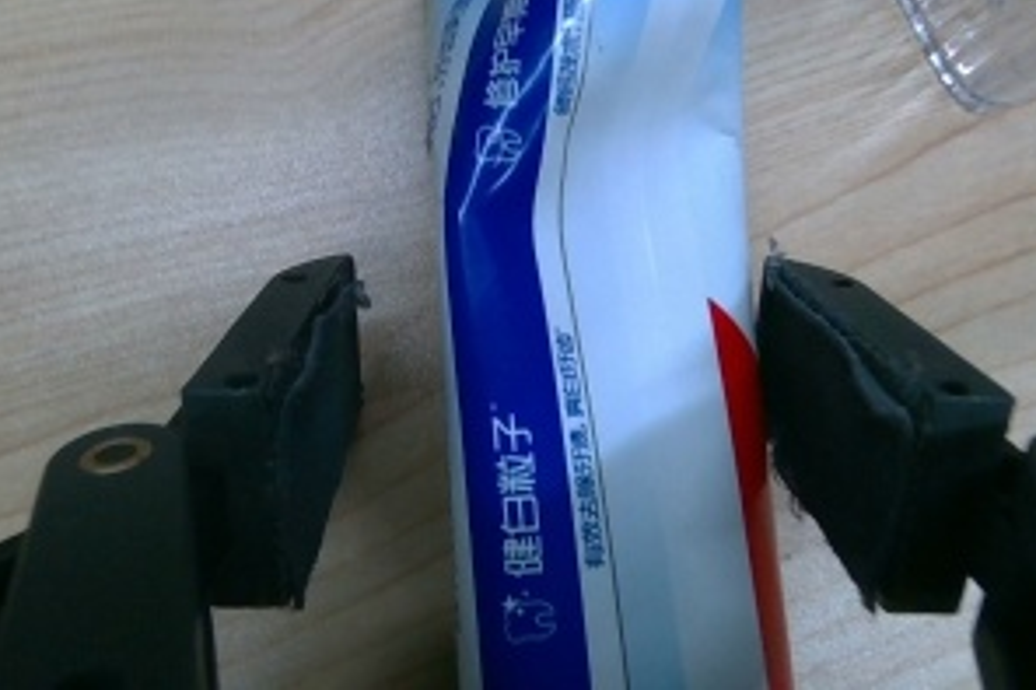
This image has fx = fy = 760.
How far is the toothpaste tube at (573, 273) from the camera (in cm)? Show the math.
True size ≈ 3.2 cm
Endpoints: (445, 279), (746, 265)
Size in the image = √((746 − 445)² + (279 − 265)²) = 301 px
Distance = focal length × true size / size in the image = 760 × 3.2 / 301 = 8.1 cm
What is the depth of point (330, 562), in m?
0.107
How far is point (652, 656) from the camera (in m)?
0.073
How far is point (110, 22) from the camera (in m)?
0.122
